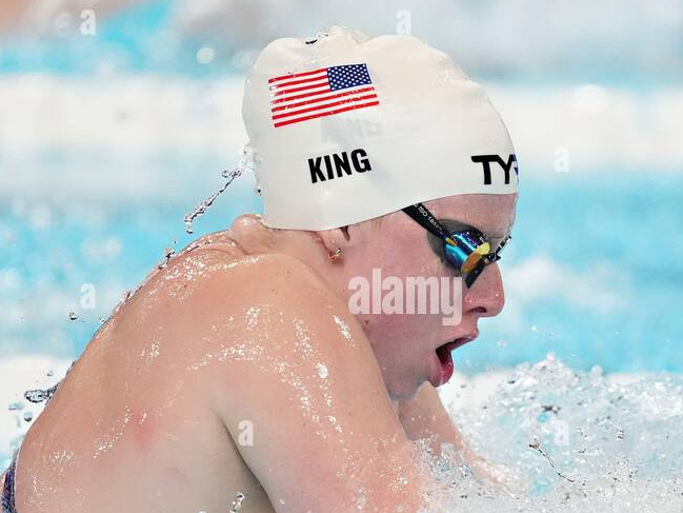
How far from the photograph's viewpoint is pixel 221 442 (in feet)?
14.0

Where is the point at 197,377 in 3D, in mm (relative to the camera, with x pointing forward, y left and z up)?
(4232, 176, -147)

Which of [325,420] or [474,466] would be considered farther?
[474,466]

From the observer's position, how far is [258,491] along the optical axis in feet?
14.5

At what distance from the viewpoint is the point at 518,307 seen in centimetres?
994

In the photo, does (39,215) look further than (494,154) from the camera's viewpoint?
Yes

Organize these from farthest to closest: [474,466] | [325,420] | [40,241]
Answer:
[40,241], [474,466], [325,420]

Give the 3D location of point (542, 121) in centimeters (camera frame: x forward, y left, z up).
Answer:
(1329, -77, 51)

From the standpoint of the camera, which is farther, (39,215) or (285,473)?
(39,215)

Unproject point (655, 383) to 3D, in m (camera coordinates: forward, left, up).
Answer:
(6.44, -0.58, -0.24)

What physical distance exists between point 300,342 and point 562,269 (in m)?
6.44

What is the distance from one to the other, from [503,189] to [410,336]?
27cm

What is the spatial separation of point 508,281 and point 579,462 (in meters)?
4.57

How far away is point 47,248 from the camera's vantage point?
10655 millimetres

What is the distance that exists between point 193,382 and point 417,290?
1.57 feet

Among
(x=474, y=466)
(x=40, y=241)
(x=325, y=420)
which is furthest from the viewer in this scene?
(x=40, y=241)

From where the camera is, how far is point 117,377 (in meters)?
4.37

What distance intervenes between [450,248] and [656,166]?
27.6 ft

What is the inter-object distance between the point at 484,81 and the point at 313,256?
952 centimetres

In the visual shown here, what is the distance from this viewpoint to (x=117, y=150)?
1313cm

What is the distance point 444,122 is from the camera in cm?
471

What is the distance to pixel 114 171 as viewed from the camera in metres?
12.7

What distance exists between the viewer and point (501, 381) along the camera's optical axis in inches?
282
